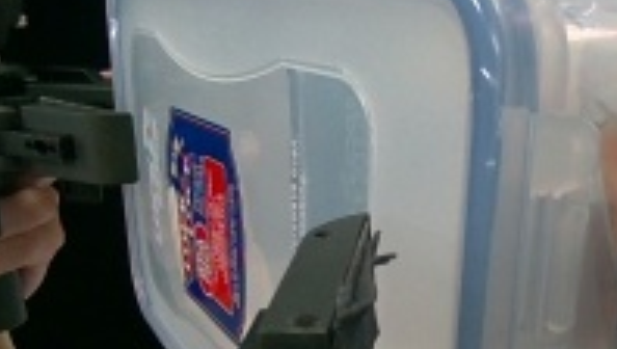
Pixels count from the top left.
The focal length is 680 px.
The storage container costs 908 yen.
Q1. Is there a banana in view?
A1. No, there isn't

Q2. Camera-to-box seen at (406, 91) range?
A2. About 9.8 centimeters.

Q3. What's the distance between the box seen at (406, 91) and the point at (497, 313)?
A3. I'd say 3.4 centimeters.

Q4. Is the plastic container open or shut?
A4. Shut

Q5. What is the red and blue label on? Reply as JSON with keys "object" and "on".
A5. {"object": "red and blue label", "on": "plastic container"}

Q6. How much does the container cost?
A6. The container costs 908 yen.

